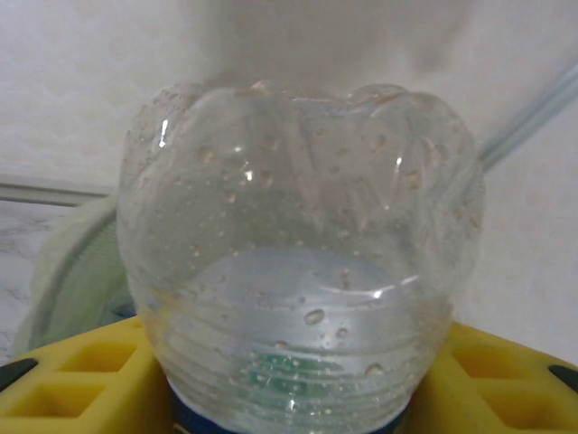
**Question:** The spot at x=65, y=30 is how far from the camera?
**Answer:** 37.0 centimeters

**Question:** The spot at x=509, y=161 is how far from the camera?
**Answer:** 64.3 centimeters

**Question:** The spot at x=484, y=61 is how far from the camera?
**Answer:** 50.2 centimeters

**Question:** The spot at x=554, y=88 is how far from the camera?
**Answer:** 56.1 centimeters

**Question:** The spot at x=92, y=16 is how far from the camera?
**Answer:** 36.4 centimeters

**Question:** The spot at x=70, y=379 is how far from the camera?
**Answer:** 6.0 centimeters

